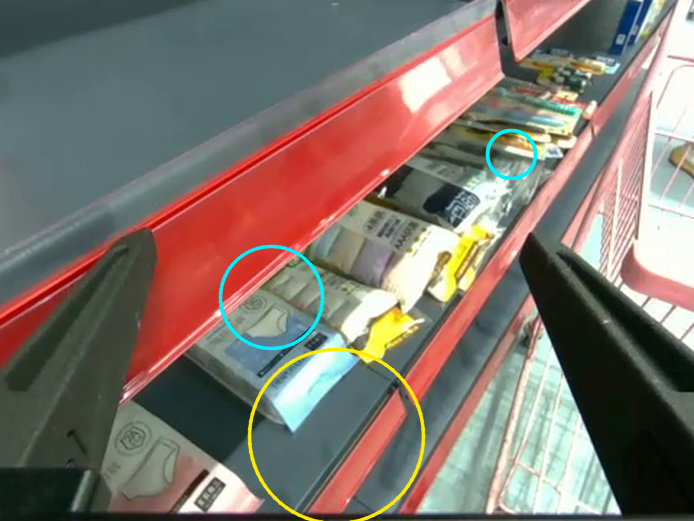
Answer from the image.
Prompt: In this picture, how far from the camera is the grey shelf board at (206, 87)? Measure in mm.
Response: 199

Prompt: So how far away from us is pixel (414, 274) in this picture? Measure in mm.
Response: 657

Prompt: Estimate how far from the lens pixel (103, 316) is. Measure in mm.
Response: 93

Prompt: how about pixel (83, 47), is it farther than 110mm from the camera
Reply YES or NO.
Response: YES

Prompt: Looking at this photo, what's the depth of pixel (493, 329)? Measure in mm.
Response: 1147

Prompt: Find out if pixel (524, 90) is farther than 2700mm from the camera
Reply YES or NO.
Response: NO

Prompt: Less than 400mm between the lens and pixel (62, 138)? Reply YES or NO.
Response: YES

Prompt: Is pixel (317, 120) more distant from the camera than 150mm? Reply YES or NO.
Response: YES

